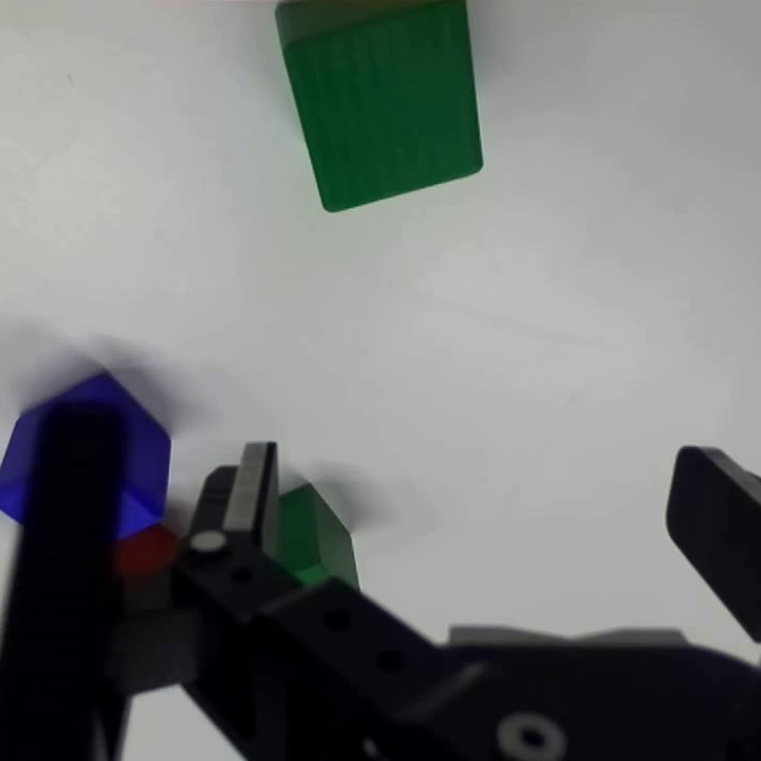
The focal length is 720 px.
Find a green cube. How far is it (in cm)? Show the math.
Position in the image: (376, 54)
Edges: (298, 109), (474, 83)
Size in the image = √((474 − 298)² + (109 − 83)²) = 178 px
Actual size ≈ 4.9 cm
Distance from the camera = focal length × actual size / size in the image = 720 × 4.9 / 178 = 19.8 cm
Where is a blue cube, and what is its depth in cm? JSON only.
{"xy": [142, 505], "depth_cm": 28.8}
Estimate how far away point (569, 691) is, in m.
0.08
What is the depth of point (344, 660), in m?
0.09
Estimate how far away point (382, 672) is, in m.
0.08
